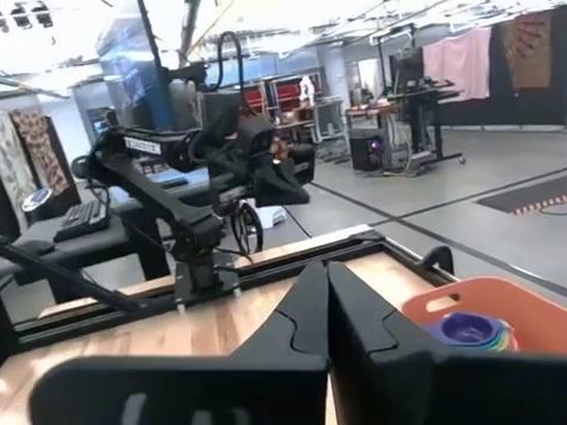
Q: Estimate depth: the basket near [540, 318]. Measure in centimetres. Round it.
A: ~42 cm
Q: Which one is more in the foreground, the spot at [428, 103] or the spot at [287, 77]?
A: The spot at [428, 103]
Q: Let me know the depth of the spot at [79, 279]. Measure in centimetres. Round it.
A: ~67 cm
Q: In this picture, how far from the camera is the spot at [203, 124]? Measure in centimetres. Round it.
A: ~59 cm
